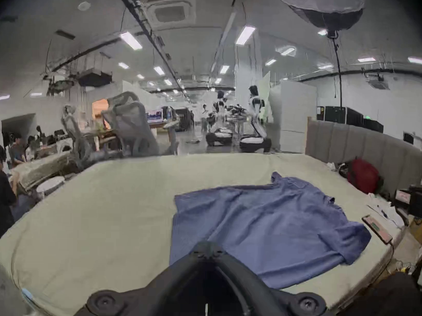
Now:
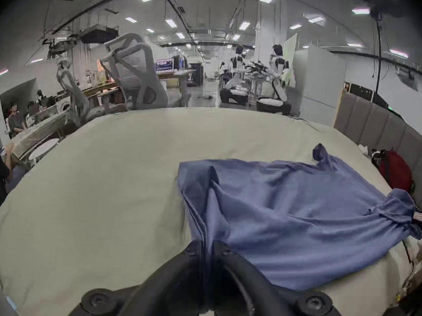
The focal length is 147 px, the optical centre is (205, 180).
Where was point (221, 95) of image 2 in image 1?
[207, 139]
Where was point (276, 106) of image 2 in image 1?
[257, 143]
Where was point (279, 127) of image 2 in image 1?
[250, 164]
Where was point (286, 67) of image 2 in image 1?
[263, 105]
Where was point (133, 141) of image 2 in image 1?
[135, 183]
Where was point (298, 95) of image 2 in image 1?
[277, 129]
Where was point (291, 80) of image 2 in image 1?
[269, 116]
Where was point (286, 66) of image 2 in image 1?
[263, 105]
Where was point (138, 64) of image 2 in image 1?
[134, 118]
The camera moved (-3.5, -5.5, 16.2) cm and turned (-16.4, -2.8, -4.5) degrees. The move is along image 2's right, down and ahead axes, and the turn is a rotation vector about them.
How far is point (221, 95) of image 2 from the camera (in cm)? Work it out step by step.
Match in image 1: (207, 139)
Lens distortion: too large to triangulate
Estimated depth ≈ 324.9 cm
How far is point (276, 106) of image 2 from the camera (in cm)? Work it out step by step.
Match in image 1: (257, 143)
Lens distortion: too large to triangulate
Estimated depth ≈ 243.4 cm
